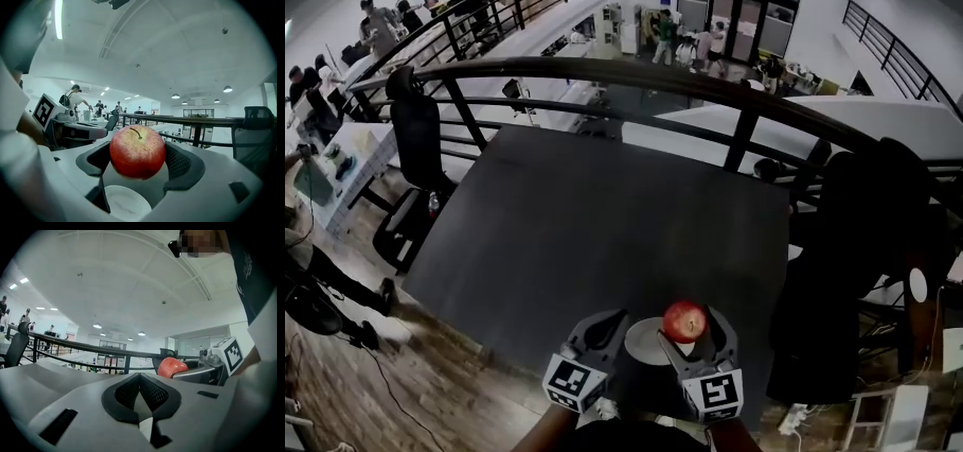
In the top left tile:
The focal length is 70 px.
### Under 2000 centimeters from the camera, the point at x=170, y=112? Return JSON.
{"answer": true}

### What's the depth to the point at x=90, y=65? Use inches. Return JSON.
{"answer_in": 84.0}

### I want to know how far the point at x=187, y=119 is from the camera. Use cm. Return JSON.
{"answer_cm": 55.0}

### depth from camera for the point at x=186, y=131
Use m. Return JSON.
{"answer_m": 5.793}

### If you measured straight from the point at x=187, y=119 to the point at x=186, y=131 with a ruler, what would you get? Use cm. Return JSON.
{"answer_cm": 739.4}

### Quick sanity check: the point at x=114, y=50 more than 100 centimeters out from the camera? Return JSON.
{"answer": true}

